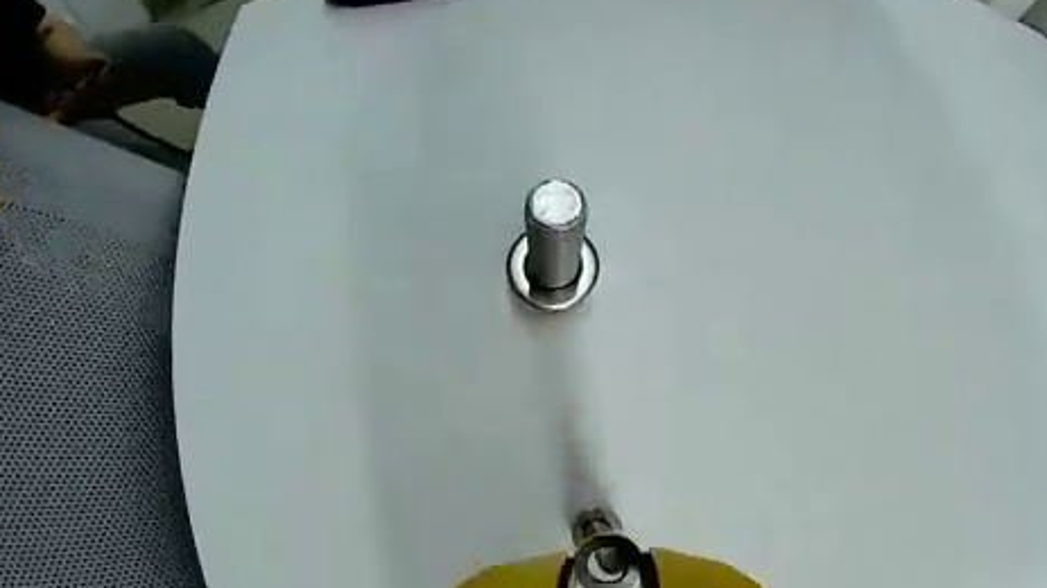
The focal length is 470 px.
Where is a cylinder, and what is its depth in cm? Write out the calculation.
Location: (552, 206)
Edges: (528, 235), (584, 235)
Span in pixels = 584 − 528 = 56 px
Actual span ≈ 1.8 cm
Depth = focal length × actual span ÷ span in pixels = 470 × 1.8 ÷ 56 = 15.1 cm
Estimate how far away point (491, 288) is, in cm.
19.9
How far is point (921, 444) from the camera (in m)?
0.20
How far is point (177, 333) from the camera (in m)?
0.18
